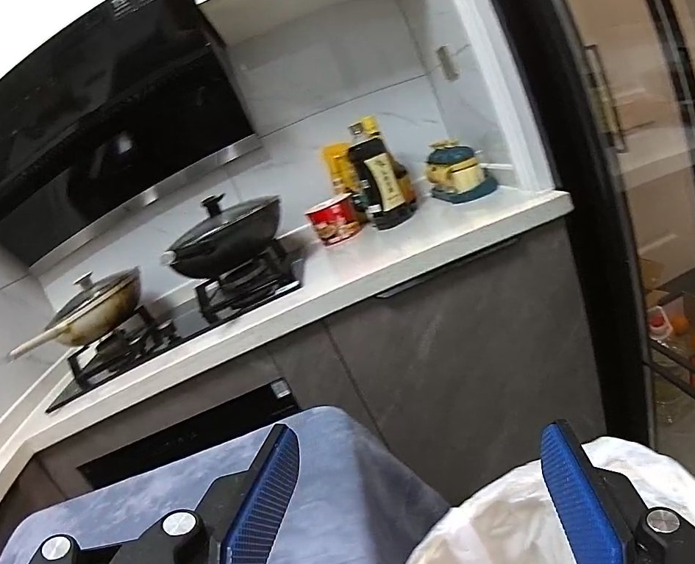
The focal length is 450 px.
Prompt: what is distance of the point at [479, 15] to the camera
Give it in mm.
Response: 769

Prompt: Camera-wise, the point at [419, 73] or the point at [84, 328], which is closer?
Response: point at [84, 328]

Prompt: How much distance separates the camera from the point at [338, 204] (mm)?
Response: 1157

